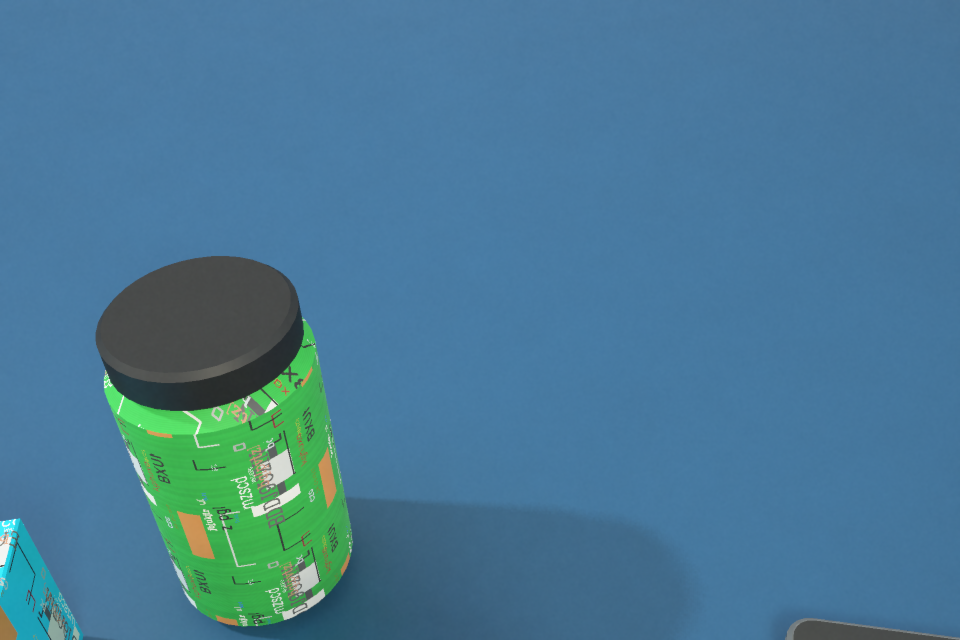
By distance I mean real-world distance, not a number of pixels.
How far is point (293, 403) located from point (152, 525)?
0.13 m

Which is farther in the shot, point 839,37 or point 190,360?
point 839,37

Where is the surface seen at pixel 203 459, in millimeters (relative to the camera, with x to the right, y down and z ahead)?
(-82, 41, 274)

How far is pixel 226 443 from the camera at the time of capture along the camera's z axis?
272 millimetres

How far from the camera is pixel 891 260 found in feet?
1.62

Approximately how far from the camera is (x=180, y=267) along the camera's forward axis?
297 millimetres

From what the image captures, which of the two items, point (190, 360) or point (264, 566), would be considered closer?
point (190, 360)

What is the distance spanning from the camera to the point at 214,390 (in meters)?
0.26

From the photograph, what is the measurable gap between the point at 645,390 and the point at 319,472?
17.5cm

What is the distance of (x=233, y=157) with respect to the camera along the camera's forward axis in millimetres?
606

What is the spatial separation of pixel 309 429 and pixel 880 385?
26.9cm

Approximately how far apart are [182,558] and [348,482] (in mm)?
88

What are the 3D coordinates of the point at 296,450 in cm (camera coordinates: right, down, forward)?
(-5.8, 4.1, 29.1)

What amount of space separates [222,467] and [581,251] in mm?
281

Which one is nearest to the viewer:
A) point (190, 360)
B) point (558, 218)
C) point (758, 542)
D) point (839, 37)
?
point (190, 360)

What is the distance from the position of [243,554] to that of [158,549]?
0.258 feet

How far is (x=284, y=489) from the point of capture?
29.5 centimetres

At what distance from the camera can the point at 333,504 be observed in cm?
32.4

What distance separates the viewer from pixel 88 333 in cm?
47.0

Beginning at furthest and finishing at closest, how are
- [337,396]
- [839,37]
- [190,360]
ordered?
[839,37] → [337,396] → [190,360]

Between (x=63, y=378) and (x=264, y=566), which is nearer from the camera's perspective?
(x=264, y=566)

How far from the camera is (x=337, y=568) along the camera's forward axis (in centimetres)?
33.9

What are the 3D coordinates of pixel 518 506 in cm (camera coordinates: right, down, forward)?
(1.6, 7.5, 37.5)
